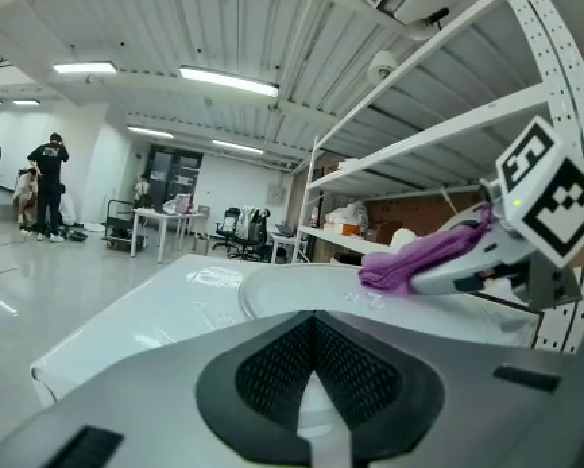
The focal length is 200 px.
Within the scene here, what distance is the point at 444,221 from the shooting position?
1109 mm

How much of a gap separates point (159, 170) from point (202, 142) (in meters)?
1.53

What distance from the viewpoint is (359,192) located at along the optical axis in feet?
5.78

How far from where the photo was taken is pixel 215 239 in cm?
525.8

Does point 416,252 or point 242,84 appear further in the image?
point 242,84

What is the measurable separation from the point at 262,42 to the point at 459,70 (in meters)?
2.09

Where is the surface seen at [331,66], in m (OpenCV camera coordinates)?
(0.432, -1.982, 1.925)

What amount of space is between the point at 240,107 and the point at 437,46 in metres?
3.57

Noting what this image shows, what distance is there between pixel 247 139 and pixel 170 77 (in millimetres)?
2349

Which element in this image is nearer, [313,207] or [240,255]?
[313,207]

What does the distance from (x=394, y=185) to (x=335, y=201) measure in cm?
161.7

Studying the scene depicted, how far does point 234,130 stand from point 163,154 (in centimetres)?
220.3

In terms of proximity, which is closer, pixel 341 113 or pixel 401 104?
pixel 401 104

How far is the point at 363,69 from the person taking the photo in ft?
6.02

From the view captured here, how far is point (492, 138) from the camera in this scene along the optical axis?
43.1 cm

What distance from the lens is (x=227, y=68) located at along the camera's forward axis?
86.52 inches

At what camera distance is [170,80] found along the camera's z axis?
2463 mm

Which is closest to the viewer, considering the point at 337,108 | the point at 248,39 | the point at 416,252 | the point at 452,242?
the point at 452,242

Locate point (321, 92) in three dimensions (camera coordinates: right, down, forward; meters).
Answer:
(0.396, -2.024, 2.485)

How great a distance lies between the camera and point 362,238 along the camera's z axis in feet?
3.27

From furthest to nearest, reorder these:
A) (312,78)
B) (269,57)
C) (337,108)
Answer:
(337,108) → (312,78) → (269,57)

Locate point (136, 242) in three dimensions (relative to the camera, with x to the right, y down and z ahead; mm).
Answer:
(-2759, 192, 3215)

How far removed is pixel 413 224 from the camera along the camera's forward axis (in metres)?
1.37
